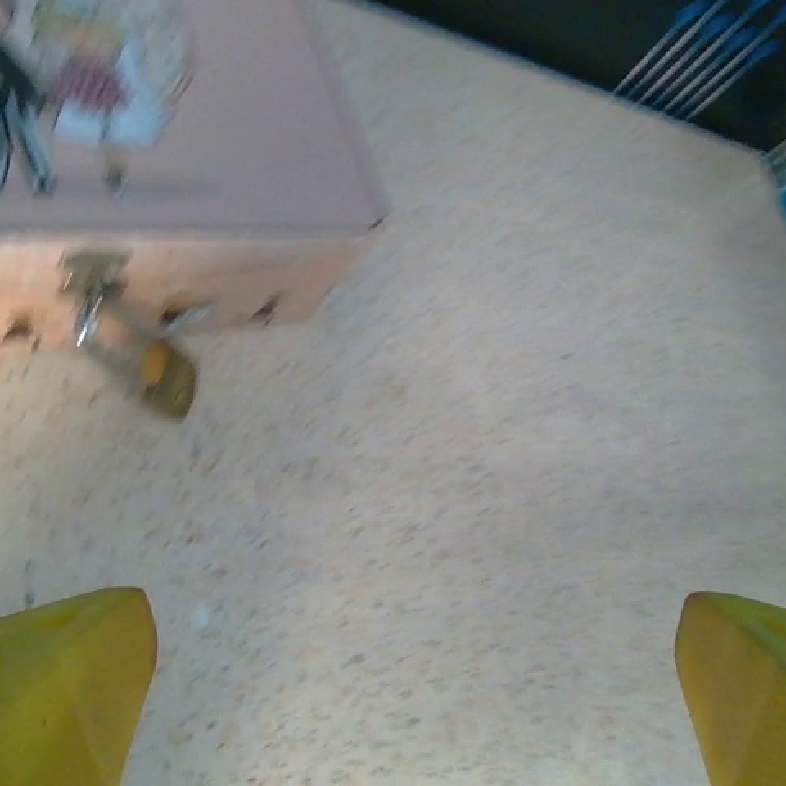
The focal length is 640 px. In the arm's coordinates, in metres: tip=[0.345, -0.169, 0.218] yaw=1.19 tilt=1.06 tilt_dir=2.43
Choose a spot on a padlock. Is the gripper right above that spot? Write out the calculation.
Padlock: at (167, 377)
Going straight down, the gripper lands at: (158, 691)
Gap right in the picture: about -0.024 m
Gap up in the picture: about 0.121 m
Picture right, in the arm's axes = (cos(yaw), sin(yaw)) = (cos(1.19), sin(1.19)) = (0.372, 0.928)
Picture up, in the arm's axes = (-sin(yaw), cos(yaw)) = (-0.928, 0.372)
Move = gap right * picture right + gap up * picture up = -0.024 * (0.372, 0.928) + 0.121 * (-0.928, 0.372) = (-0.121, 0.023) m
Target = tip + move = (0.345, -0.169) + (-0.121, 0.023) = (0.224, -0.146) m
Distance to move = sqrt((-0.121)^2 + 0.023^2) = 0.123 m
Lined up (within 0.02 m)? 0.123 >= 0.02, so no
